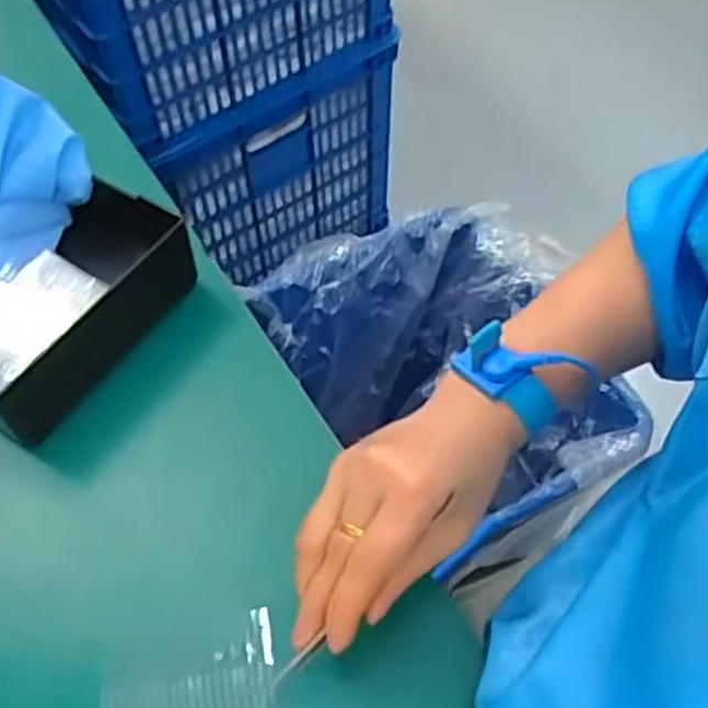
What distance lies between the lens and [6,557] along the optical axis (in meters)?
0.427

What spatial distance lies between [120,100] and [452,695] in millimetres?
989

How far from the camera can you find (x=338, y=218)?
62.20 inches

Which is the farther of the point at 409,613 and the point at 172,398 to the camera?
the point at 172,398

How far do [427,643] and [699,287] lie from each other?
234 mm

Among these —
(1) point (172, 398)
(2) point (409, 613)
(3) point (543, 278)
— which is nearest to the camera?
(2) point (409, 613)

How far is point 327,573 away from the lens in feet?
1.183

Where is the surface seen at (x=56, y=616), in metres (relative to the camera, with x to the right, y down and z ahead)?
(-0.164, 0.145, 0.407)

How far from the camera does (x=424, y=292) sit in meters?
0.802

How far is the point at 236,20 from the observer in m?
1.158

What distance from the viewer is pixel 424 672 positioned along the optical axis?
38.4cm

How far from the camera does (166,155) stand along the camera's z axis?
1.223 metres

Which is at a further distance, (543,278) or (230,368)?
(543,278)

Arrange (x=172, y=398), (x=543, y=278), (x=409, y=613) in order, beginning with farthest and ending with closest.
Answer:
(x=543, y=278), (x=172, y=398), (x=409, y=613)

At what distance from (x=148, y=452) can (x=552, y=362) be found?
256mm

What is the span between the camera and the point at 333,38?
1.321 metres

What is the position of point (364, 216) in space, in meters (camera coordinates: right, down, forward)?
(0.021, -0.274, 1.635)

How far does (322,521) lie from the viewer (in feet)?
1.220

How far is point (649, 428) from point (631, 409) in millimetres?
21

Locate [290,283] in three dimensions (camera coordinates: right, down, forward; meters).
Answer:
(-0.063, -0.065, 0.770)

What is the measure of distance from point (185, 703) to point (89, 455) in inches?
6.89

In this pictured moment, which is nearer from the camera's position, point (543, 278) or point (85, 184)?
point (85, 184)

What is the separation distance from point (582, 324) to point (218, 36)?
90.3 centimetres
